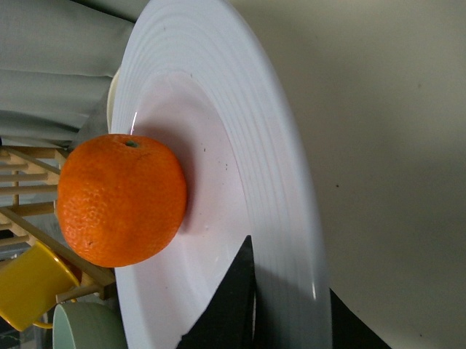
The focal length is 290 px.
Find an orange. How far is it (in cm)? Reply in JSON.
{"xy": [121, 200], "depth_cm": 13.4}
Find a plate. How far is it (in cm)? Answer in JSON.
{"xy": [240, 145], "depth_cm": 8.0}
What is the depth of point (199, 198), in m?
0.163
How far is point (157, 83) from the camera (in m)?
0.161
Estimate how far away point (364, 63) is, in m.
0.101
